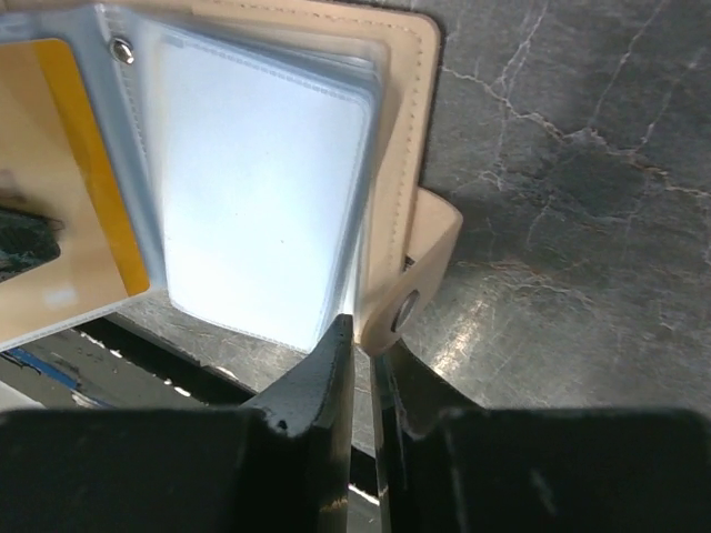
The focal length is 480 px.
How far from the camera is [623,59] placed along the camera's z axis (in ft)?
0.304

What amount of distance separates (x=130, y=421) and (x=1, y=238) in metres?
0.122

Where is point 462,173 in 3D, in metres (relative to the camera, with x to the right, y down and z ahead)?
(0.027, -0.023, 0.120)

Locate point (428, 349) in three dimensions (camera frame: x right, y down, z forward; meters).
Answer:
(0.024, 0.028, 0.159)

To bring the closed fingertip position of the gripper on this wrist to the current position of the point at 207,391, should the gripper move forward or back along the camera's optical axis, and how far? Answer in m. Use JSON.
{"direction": "forward", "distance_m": 0.093}

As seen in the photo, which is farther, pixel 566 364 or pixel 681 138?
pixel 566 364

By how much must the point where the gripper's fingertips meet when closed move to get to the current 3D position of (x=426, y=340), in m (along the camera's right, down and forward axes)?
(0.021, 0.007, 0.008)

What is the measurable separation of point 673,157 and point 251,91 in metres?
0.096

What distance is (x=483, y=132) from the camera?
11.2 cm

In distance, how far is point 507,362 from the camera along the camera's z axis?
0.149 metres

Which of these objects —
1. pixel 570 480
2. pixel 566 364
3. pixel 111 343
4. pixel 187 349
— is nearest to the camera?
pixel 570 480

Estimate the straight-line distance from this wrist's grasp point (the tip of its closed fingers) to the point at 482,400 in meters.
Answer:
0.052

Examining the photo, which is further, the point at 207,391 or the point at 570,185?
the point at 207,391

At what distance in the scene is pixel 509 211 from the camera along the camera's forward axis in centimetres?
12.0

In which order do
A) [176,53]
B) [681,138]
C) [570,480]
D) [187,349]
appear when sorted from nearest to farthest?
[570,480] < [681,138] < [176,53] < [187,349]

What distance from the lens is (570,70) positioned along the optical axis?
0.319 feet

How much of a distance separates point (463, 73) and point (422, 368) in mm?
65

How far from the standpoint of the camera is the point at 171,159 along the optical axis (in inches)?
5.43

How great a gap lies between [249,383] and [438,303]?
0.362 feet

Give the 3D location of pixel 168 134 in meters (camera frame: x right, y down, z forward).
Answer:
(-0.052, -0.036, 0.134)

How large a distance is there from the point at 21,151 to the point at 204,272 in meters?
0.060

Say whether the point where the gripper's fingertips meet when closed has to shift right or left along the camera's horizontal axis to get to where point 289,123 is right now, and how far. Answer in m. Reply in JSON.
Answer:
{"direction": "left", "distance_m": 0.019}

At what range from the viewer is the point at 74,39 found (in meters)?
0.121

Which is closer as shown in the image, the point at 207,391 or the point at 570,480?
the point at 570,480

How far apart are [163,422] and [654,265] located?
0.384 feet

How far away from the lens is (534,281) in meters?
0.128

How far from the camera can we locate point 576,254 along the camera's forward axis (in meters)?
0.119
